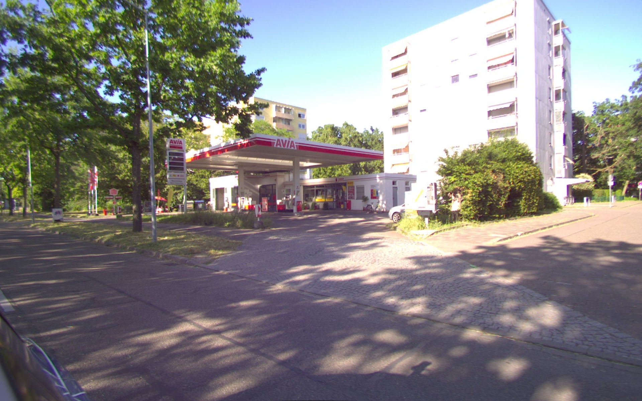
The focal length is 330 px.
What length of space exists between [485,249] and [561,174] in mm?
45511

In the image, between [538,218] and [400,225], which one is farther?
[538,218]

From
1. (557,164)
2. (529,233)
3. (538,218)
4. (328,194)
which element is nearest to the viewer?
(529,233)

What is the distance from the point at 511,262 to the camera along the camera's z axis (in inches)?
289

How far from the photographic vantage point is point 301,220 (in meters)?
21.2

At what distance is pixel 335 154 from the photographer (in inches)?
1069

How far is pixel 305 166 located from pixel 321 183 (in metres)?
2.95

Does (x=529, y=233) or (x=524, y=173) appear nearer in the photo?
(x=529, y=233)

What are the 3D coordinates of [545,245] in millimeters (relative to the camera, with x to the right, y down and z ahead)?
(6488, 1256, 9422)

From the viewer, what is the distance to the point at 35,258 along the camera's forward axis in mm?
9890

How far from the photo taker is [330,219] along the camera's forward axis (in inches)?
878

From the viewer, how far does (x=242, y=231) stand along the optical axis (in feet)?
53.8

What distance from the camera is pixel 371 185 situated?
29.5 meters

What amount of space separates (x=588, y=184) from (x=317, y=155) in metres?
40.5

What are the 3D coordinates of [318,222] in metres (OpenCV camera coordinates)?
(0.14, 1.34, 20.03)

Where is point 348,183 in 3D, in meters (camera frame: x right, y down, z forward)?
(3.03, -1.45, 31.44)

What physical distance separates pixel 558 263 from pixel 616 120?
74225mm

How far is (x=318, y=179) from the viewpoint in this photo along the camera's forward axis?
3453 centimetres

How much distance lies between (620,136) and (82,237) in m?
82.9

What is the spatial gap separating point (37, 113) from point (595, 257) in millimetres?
30824

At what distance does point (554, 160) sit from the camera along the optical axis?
42.9 metres

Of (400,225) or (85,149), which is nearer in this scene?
(400,225)

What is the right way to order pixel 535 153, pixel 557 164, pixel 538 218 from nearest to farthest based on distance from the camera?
pixel 538 218
pixel 535 153
pixel 557 164
